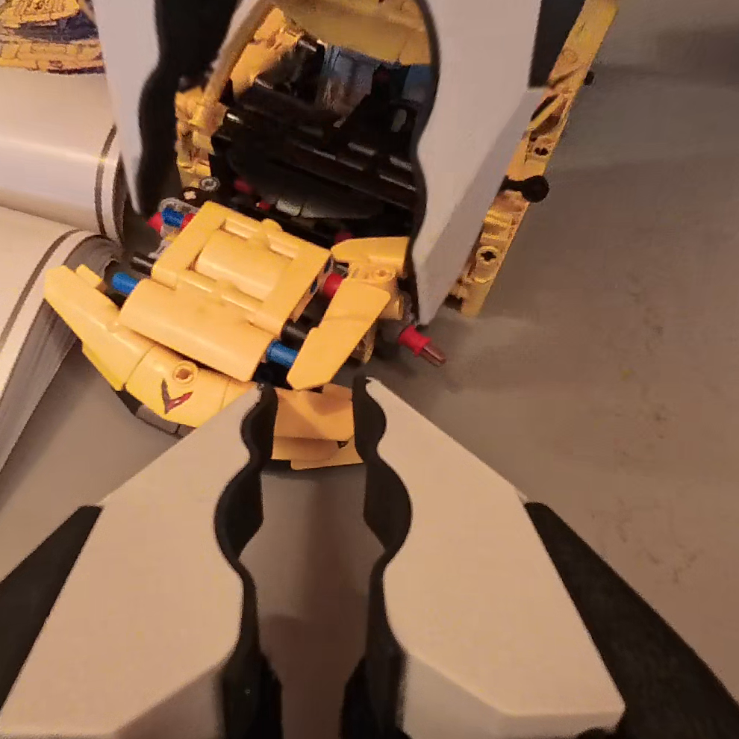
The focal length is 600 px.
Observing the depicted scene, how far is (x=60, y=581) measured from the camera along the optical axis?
74 mm

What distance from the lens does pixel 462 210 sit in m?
0.148

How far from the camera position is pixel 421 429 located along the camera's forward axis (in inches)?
4.47

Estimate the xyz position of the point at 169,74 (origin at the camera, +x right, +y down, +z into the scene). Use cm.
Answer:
(-5.0, -7.1, 15.5)

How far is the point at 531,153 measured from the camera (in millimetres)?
206

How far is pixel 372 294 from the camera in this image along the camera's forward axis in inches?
6.47

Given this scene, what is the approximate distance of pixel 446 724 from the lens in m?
0.065

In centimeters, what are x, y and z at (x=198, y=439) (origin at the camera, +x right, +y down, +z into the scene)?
(-3.1, 1.3, 10.7)

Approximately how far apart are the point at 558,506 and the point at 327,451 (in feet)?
0.236

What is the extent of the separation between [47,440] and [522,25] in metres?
0.159

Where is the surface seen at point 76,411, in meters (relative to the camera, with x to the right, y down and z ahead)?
(-0.091, 0.014, 0.180)

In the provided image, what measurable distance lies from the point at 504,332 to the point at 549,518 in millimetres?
129

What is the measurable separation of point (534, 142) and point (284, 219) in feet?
0.280

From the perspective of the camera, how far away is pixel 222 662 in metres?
0.065

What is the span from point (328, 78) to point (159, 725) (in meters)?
0.199

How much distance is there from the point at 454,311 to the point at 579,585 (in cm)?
14.7

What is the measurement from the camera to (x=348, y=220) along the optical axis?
0.186 meters

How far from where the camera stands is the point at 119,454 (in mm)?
173
